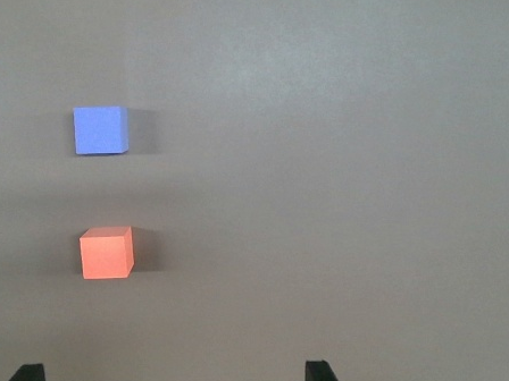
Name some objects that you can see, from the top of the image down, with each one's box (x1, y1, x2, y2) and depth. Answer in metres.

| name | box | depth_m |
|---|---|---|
| blue cube | [74, 107, 128, 154] | 0.567 |
| orange cube | [80, 227, 134, 279] | 0.603 |

